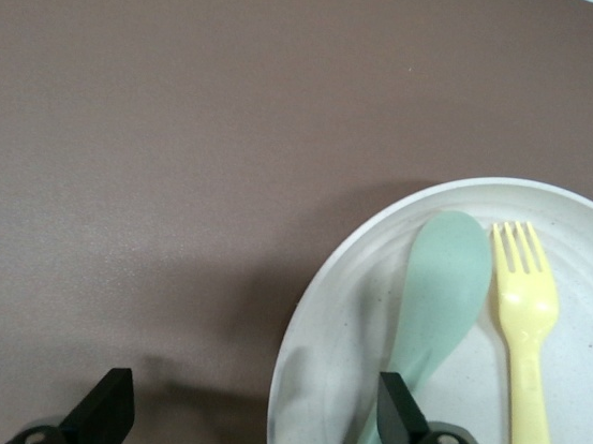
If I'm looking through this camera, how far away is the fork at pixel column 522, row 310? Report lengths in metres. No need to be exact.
Depth: 0.19 m.
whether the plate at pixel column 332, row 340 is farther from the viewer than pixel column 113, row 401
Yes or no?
Yes
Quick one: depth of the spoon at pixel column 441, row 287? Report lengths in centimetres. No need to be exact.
About 18 cm from the camera.
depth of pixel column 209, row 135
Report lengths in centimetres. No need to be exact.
19 cm, roughly.
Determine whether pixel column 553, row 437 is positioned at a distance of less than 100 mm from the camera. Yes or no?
No
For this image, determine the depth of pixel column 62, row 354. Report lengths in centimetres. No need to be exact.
Depth: 16 cm.
